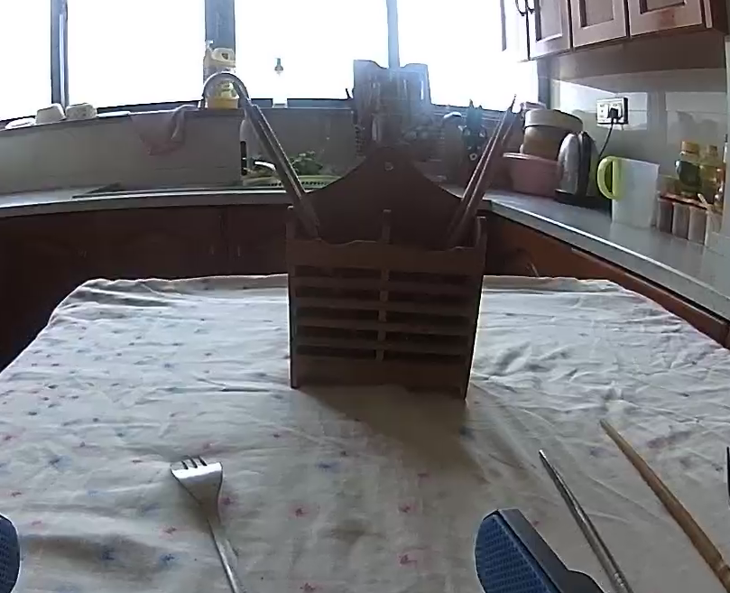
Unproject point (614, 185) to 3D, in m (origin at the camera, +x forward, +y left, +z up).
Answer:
(1.237, -0.613, 0.273)

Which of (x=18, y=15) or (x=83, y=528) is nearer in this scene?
(x=83, y=528)

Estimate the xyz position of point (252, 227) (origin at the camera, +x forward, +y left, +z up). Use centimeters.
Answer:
(141.5, 28.7, 18.2)

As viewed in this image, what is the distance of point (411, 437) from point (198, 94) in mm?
1964

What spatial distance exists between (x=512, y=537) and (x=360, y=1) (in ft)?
7.353

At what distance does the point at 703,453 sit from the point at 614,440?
77 millimetres

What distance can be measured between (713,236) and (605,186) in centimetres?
30.2

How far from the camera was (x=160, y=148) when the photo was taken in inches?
71.23

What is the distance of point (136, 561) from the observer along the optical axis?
222 mm

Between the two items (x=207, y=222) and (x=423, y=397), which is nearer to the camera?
(x=423, y=397)

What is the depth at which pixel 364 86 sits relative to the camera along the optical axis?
1.771 meters

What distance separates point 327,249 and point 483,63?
2.013 meters

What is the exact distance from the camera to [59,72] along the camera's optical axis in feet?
6.055

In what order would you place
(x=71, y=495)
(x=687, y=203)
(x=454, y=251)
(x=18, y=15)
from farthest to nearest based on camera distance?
(x=18, y=15) > (x=687, y=203) > (x=454, y=251) > (x=71, y=495)

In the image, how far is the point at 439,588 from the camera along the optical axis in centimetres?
22.8

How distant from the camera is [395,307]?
41.1 centimetres

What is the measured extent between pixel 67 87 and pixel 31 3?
428 millimetres

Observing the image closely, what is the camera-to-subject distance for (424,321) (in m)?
0.414

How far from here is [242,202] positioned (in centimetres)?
139.0

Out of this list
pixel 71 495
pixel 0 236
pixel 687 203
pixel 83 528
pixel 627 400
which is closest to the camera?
pixel 83 528

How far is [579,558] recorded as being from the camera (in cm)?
25.2

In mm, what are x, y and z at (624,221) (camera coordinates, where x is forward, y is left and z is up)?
(1257, -645, 192)

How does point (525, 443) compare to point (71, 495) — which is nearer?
point (71, 495)
